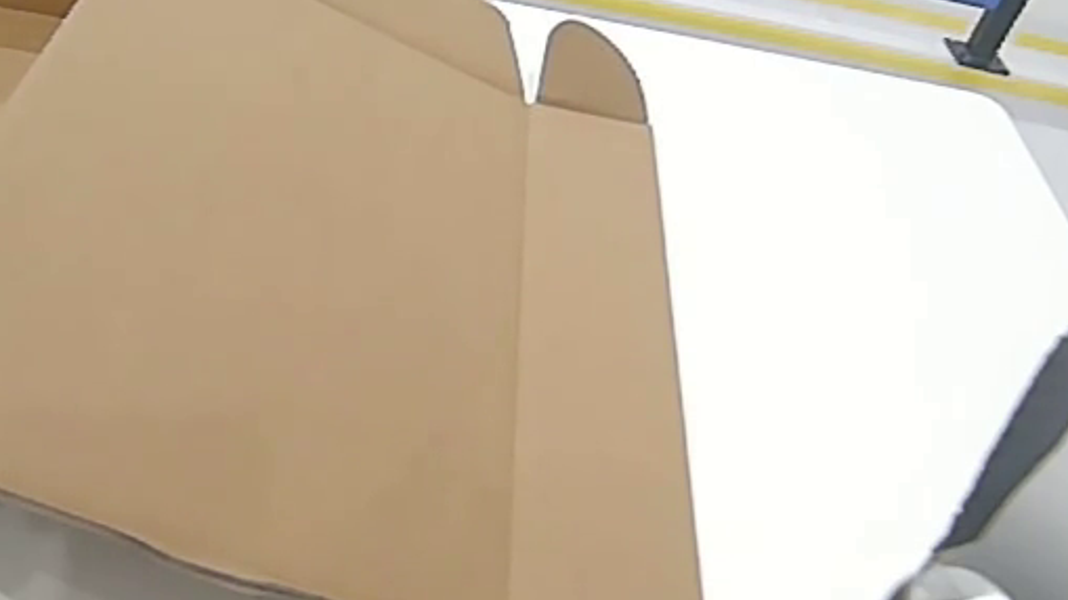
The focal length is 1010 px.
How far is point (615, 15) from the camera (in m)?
2.339
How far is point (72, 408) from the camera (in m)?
0.277
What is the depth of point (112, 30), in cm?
39.0
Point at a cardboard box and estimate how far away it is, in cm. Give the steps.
Location: (319, 313)
Edges: (4, 109), (687, 473)
Apparent size = sqrt((687 - 4)**2 + (473 - 109)**2) = 774 px
True size ~ 27.2 cm
Depth = focal length * true size / apparent size = 1010 * 27.2 / 774 = 35.5 cm
